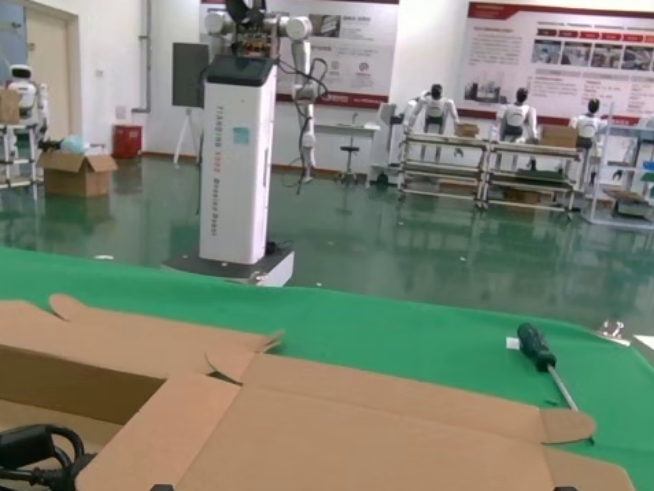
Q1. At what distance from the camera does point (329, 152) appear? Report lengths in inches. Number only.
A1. 265.8

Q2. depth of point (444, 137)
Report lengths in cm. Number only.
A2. 598.9

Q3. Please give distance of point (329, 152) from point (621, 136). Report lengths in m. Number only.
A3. 3.256

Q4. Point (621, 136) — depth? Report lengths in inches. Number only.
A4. 227.6

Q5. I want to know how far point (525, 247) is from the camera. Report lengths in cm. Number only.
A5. 458.4

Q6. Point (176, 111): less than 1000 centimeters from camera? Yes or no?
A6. Yes

